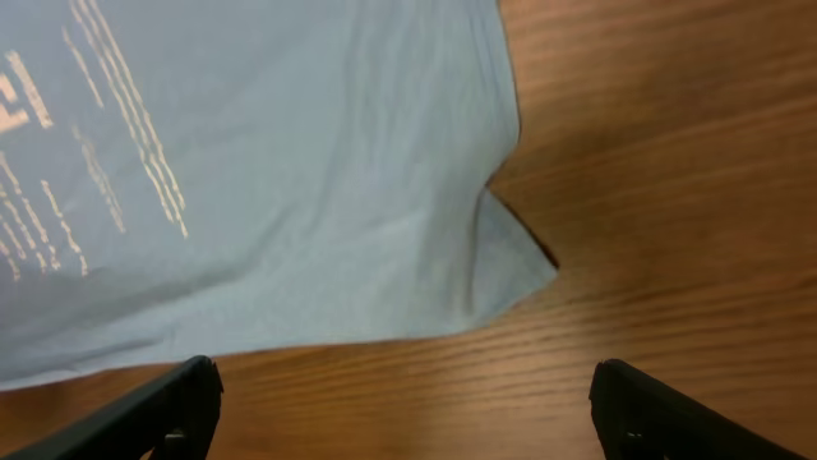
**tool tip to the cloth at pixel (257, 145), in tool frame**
Left by 9.9 centimeters / up by 0.8 centimeters / forward by 19.8 centimeters.

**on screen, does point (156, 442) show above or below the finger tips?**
Below.

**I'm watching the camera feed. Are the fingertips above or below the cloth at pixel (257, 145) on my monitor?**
Below.

